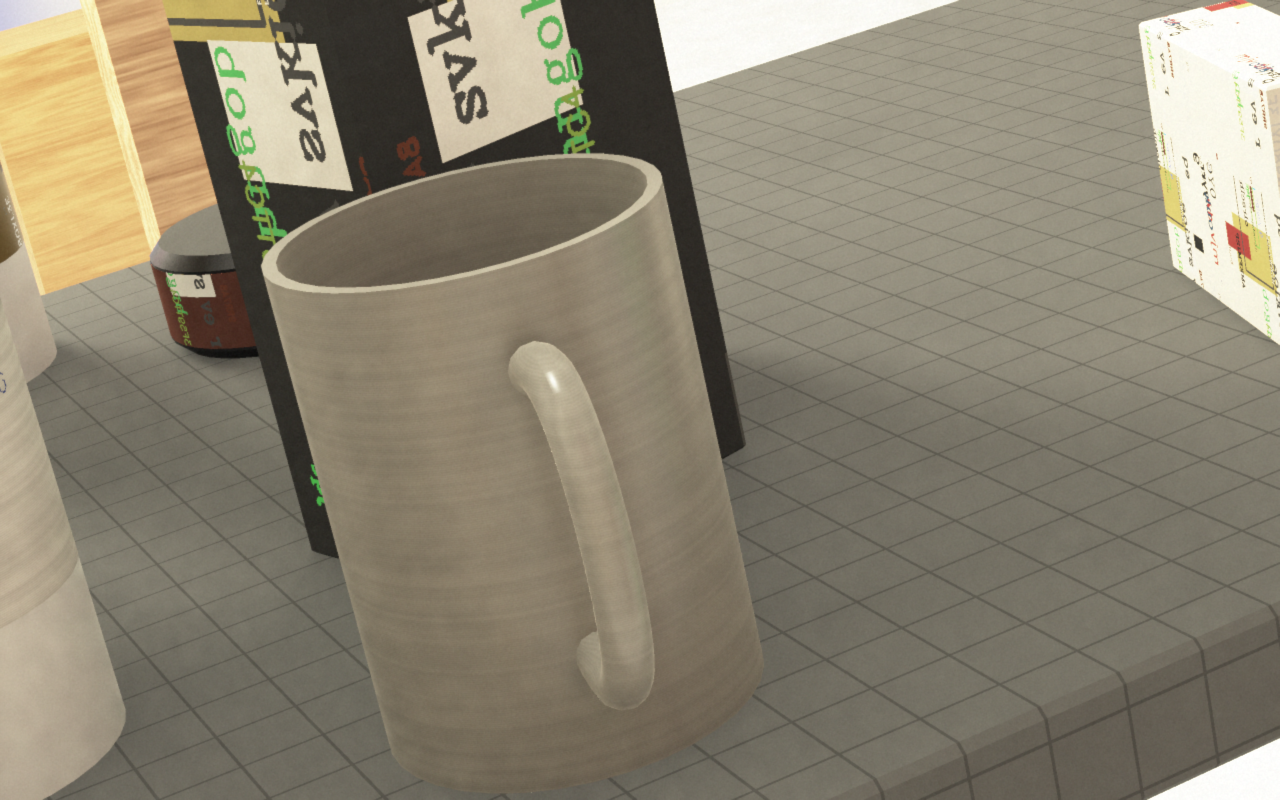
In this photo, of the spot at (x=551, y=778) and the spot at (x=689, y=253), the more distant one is the spot at (x=689, y=253).
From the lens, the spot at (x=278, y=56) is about 59.4 cm away.
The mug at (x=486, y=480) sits 50.1 cm from the camera.
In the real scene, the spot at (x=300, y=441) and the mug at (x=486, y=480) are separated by 16.1 cm, point to point.
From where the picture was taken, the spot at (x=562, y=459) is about 47.0 cm away.
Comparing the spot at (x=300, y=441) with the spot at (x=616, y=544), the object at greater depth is the spot at (x=300, y=441).
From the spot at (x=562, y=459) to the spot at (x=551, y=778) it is 8.4 cm.
